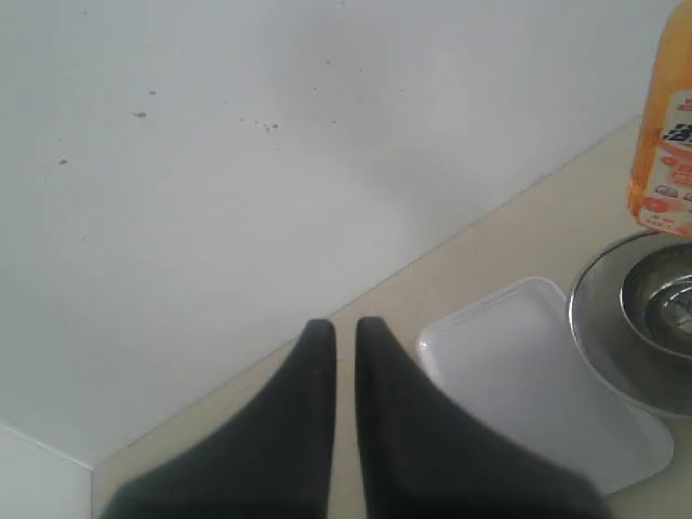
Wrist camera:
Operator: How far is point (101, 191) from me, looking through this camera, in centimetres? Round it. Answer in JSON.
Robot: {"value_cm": 56}
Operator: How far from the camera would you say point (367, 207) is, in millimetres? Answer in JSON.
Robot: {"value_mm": 694}
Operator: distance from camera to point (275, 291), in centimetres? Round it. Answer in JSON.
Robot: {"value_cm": 72}
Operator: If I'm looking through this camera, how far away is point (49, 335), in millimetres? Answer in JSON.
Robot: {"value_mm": 636}
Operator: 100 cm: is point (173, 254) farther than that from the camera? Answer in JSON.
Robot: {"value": false}
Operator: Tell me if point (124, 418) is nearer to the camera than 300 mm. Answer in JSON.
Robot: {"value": false}
